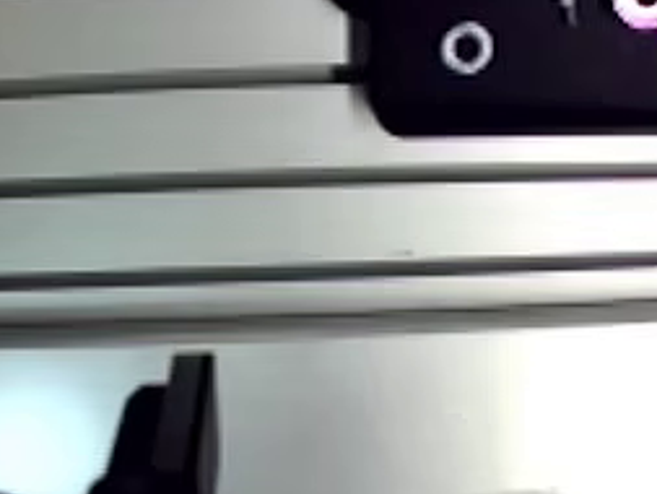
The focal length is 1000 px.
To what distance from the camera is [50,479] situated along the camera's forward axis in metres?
0.52

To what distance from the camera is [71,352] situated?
49.0 cm

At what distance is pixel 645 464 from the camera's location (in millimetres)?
558

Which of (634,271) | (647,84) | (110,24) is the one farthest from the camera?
(634,271)

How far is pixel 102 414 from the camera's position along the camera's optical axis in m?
0.51

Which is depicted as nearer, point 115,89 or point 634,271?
point 115,89

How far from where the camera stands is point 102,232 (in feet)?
1.57

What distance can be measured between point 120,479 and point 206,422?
21 mm

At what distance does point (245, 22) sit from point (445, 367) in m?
0.21

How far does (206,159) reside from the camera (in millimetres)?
467

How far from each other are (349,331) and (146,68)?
0.543ft

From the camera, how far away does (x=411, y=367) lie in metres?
0.52

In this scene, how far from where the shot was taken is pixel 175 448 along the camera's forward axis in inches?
5.27

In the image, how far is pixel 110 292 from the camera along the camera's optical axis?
492 mm

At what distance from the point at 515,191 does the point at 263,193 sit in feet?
0.41

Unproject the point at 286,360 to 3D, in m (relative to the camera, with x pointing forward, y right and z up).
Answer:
(0.506, -0.021, -0.057)

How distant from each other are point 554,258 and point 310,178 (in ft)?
0.44

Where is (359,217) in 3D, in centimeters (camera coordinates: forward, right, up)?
(48.6, 1.5, 1.4)

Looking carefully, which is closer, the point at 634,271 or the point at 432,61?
the point at 432,61

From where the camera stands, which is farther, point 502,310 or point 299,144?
point 502,310

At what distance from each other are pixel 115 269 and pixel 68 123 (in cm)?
7.8

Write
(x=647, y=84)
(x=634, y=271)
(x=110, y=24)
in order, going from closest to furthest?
(x=110, y=24), (x=647, y=84), (x=634, y=271)

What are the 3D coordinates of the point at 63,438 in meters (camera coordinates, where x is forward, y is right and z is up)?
(0.512, -0.140, -0.102)
